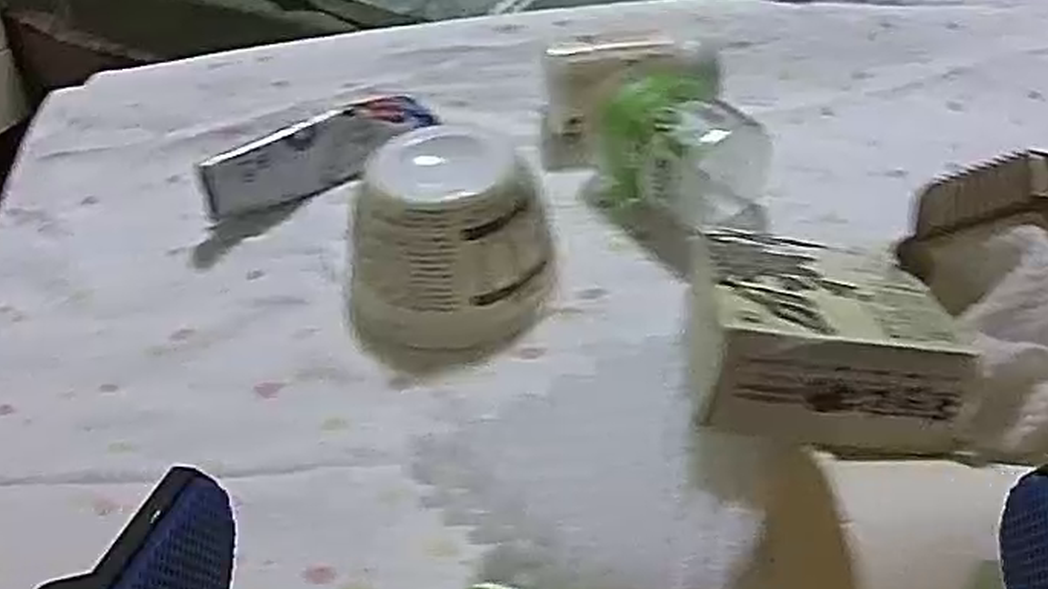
(1) I want to know how far the upturned bowl at (450, 244) is from the camera. Answer in a sentence.
Solution: That's 0.331 m.
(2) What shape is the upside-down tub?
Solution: a tapered cylinder
(3) Is the upturned bowl at (450, 244) more than 0.1 m in width?
Solution: No.
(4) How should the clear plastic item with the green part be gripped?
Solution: Grip it gently so the thin plastic isn't crushed.
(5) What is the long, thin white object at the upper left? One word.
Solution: box
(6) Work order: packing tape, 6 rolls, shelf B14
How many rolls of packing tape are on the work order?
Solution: 6 rolls
